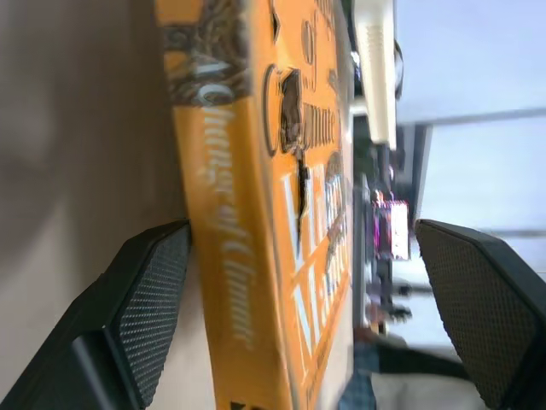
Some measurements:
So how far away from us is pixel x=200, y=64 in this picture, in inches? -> 3.2 in.
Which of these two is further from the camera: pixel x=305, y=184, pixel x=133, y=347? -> Pixel x=305, y=184.
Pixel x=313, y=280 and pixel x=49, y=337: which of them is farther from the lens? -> Pixel x=313, y=280.
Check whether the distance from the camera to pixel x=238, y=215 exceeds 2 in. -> Yep.
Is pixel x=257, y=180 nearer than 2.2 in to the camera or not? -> Nope.
